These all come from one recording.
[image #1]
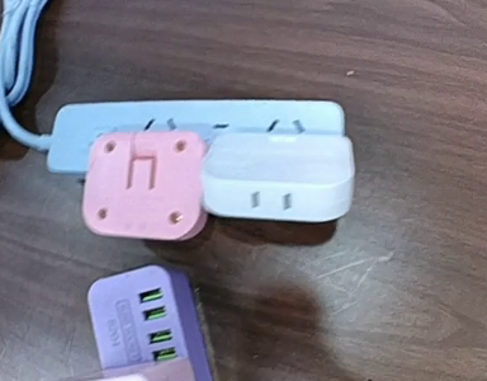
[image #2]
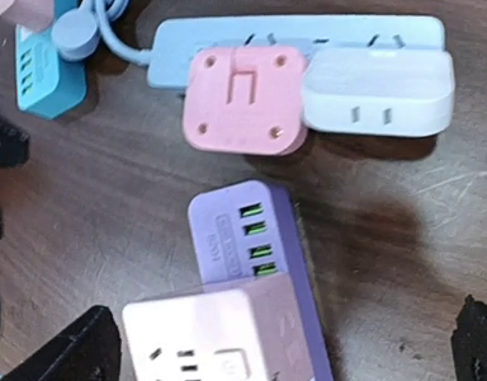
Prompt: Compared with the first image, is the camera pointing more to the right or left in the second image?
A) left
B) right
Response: A)

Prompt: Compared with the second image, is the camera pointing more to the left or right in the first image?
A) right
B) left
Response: A)

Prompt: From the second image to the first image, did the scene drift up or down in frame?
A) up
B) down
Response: B)

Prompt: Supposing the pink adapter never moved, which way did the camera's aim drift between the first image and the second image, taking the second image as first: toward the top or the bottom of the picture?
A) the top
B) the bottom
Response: A)

